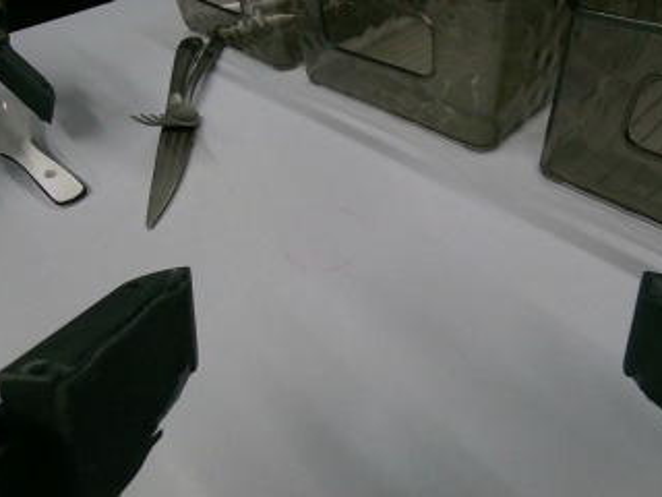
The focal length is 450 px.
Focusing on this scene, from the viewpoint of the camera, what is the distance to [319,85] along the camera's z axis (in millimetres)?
301

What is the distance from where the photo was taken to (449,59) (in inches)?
8.17

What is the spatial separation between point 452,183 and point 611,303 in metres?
0.090

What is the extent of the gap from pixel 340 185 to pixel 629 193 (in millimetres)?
131

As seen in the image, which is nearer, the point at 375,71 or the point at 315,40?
the point at 375,71

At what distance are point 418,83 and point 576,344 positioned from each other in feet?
0.492

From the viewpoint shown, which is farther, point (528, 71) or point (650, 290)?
point (528, 71)

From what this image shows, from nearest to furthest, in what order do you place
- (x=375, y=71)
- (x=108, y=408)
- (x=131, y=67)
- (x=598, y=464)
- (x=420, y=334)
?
(x=108, y=408) < (x=598, y=464) < (x=420, y=334) < (x=375, y=71) < (x=131, y=67)

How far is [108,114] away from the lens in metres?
0.318

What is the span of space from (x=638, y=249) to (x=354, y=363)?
12.3 centimetres

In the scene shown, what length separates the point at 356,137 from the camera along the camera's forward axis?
25.4 cm

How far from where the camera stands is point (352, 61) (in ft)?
0.860

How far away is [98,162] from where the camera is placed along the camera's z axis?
0.916 ft

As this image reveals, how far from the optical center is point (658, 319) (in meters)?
0.077

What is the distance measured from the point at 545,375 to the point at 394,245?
0.080 meters

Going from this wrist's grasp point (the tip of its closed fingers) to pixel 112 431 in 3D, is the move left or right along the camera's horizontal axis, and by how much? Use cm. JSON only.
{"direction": "left", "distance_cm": 4.8}

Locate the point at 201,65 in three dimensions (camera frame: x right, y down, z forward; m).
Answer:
(-0.096, -0.137, 0.342)

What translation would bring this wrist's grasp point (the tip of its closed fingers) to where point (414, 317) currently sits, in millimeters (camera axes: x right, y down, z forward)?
(15, 18, 58)

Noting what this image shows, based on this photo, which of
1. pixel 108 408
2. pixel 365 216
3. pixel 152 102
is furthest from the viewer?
pixel 152 102

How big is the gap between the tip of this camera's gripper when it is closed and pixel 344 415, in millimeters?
62

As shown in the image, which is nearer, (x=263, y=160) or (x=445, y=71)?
(x=445, y=71)

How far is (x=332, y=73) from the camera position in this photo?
284 mm

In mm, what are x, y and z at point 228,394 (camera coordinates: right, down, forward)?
(-36, 52, 162)

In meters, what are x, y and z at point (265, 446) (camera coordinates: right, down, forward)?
(-0.021, 0.064, 0.147)

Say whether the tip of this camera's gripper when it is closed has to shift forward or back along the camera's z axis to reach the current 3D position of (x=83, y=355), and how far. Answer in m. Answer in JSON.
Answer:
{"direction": "back", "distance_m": 0.049}

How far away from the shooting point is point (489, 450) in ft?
0.437

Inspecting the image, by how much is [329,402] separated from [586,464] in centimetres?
8.1
